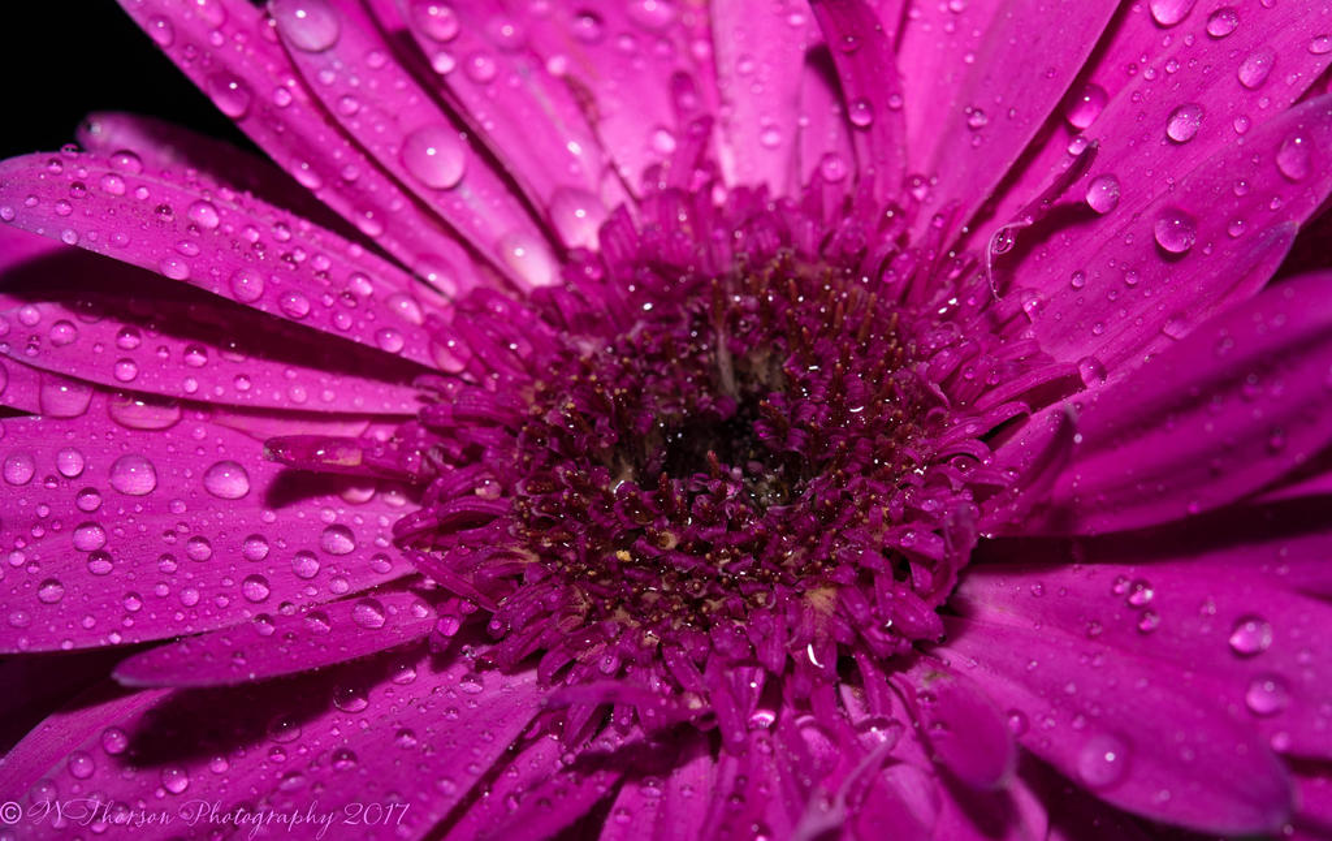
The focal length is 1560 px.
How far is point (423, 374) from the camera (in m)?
0.11
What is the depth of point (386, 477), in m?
0.10
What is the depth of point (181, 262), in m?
0.10
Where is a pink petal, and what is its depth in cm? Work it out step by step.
Location: (282, 643)
Edges: (115, 676), (432, 612)
Apparent span = sqrt((432 - 115)^2 + (676 - 612)^2) = 323 px
Physical span ≈ 1.8 cm
Distance from the camera = focal length * physical span / apparent span = 1560 * 1.8 / 323 = 8.7 cm
